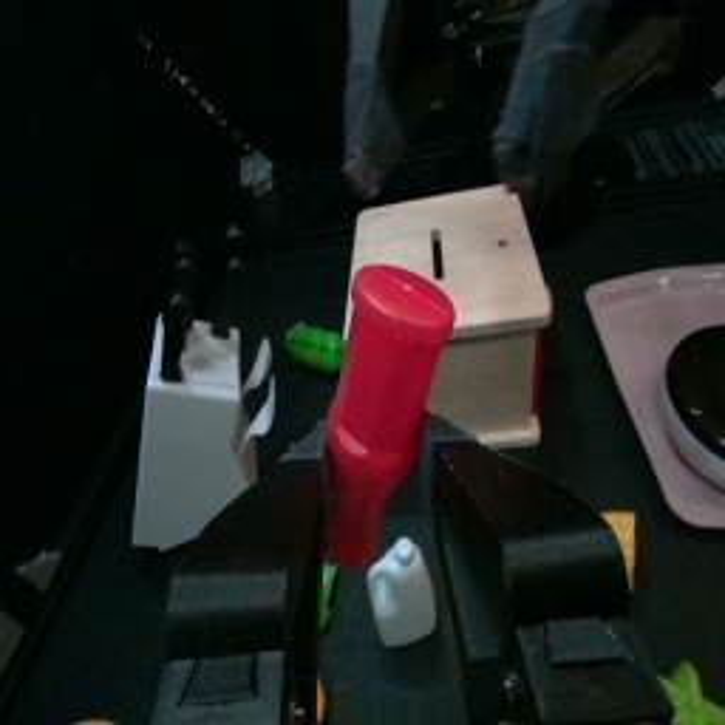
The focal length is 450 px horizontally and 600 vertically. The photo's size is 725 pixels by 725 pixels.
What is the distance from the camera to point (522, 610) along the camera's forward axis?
0.232 ft

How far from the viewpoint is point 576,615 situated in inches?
2.80

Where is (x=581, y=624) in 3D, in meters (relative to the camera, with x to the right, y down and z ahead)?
(0.035, 0.031, 0.071)

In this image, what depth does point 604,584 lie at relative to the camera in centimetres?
7.1

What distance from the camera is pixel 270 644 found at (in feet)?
0.23

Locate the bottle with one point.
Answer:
[378,406]

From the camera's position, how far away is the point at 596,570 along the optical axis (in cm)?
7.1

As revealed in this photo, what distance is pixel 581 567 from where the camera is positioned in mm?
71

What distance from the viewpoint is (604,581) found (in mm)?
71

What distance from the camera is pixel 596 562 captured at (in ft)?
0.23
